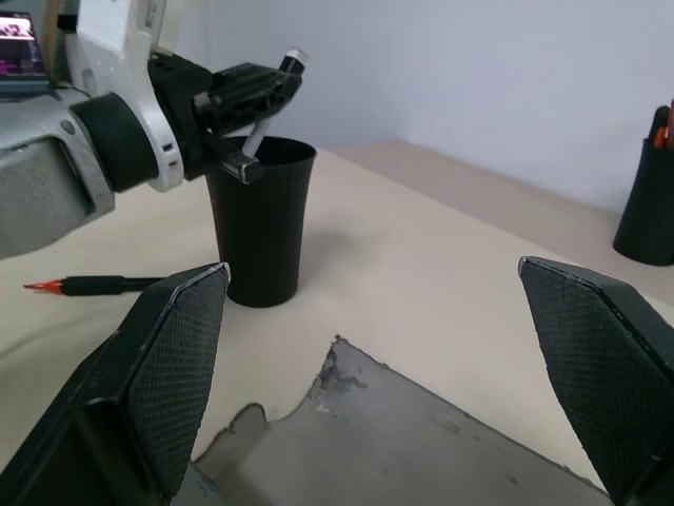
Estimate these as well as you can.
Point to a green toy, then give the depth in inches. There isn't a green toy in this view.
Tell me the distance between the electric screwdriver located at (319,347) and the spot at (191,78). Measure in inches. I can't see the electric screwdriver here.
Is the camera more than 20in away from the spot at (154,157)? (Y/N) N
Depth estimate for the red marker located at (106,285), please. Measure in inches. 12.7in
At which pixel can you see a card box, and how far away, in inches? I can't find the card box in this picture.
